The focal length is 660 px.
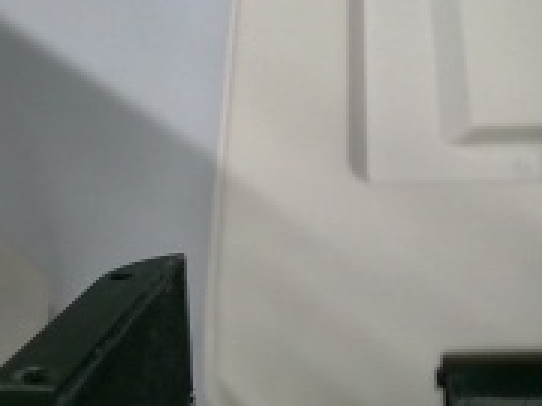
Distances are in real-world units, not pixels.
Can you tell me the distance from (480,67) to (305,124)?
52 millimetres

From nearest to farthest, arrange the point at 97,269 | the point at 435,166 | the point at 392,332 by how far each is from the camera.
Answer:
the point at 392,332
the point at 435,166
the point at 97,269

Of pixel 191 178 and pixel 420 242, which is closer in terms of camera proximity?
pixel 420 242

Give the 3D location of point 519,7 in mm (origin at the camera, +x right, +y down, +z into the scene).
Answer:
(73, -58, 188)

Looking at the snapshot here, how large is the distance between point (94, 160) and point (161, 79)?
0.113ft

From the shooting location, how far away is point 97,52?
0.231 m

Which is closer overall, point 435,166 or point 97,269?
point 435,166

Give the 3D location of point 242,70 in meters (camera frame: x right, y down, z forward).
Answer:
(-0.007, -0.037, 0.190)

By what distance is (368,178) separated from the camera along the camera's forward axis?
0.564 feet

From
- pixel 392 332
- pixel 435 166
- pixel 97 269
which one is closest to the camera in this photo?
pixel 392 332

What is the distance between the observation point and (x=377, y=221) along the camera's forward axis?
0.534 ft

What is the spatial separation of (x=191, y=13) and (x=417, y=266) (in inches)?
5.00

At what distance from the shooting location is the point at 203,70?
22.1 cm

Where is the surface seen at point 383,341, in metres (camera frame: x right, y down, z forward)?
(0.026, 0.032, 0.147)

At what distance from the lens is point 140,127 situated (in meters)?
0.215

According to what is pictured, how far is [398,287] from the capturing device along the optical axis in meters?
0.153

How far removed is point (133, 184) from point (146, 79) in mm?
38

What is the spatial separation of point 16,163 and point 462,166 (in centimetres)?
13.7

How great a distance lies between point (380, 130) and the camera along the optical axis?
18.0 cm

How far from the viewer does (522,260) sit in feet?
0.500

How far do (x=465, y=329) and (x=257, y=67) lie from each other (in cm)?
9.4

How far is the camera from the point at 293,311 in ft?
0.505

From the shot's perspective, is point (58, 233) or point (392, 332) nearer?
point (392, 332)
